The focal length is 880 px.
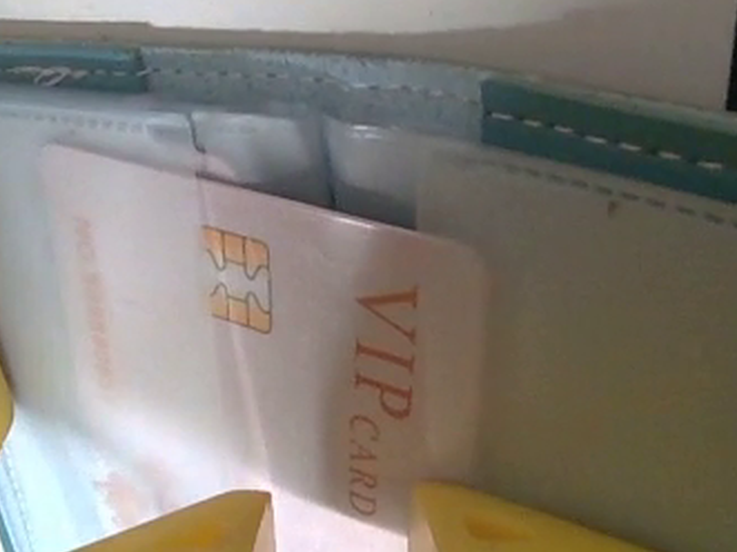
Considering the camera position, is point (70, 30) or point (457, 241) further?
point (70, 30)

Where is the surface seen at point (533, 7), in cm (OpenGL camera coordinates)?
(1.4, 2.3, -7.5)

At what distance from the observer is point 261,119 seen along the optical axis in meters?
0.085

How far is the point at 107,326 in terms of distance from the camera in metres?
0.107

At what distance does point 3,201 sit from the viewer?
0.108 m

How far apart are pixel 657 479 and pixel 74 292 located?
7.0 centimetres

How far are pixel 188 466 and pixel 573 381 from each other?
0.054m

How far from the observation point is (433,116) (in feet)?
0.259

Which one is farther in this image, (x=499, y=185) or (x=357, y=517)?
(x=357, y=517)

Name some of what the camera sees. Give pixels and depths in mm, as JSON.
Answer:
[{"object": "white card", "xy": [323, 334], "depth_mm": 90}]

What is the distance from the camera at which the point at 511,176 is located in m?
0.076

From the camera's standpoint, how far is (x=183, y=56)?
9.3 cm

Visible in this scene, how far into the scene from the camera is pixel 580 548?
0.252ft

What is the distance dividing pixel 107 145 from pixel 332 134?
0.028 m

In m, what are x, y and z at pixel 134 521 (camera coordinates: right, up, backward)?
(-0.033, -0.035, -0.125)

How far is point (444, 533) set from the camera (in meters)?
0.079
